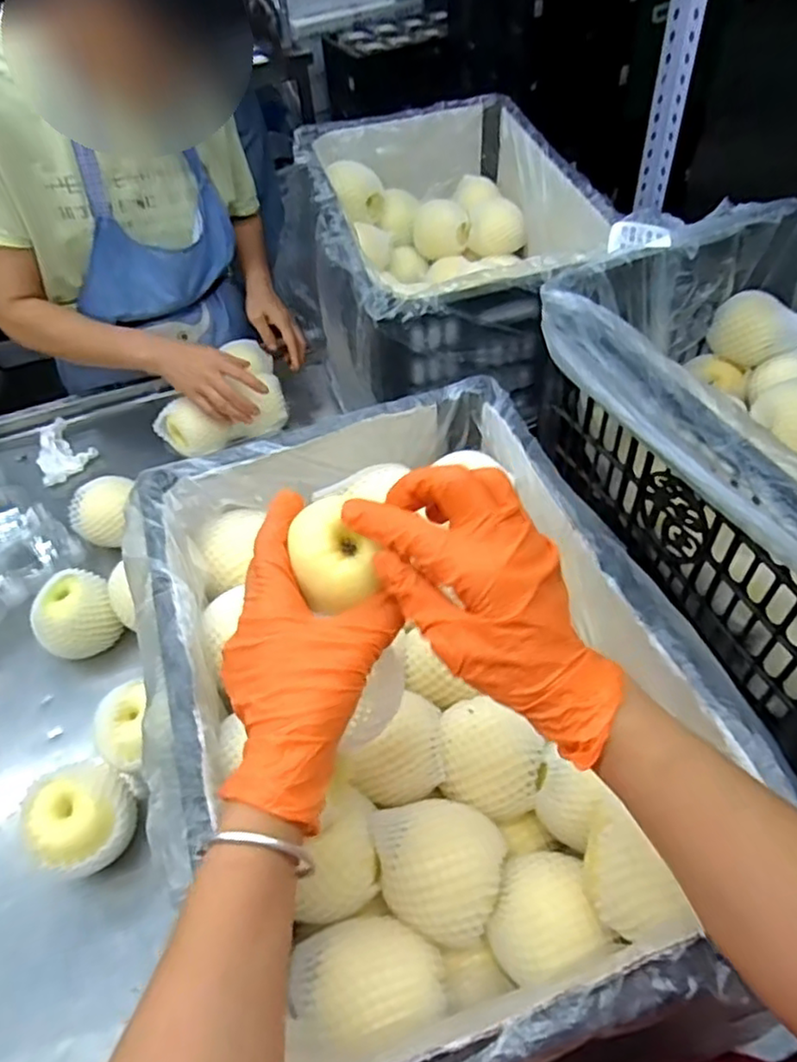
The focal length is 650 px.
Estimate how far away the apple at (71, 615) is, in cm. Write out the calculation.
Endpoints: (30, 623), (122, 623)
True size ≈ 10.6 cm
Apparent size = 122 − 30 = 92 px
Depth = focal length × true size / apparent size = 650 × 10.6 / 92 = 74.9 cm
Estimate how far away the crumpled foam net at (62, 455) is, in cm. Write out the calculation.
Endpoints: (49, 487), (91, 447)
True size ≈ 8.7 cm
Apparent size = √((91 − 49)² + (487 − 447)²) = 58 px
Depth = focal length × true size / apparent size = 650 × 8.7 / 58 = 97.5 cm
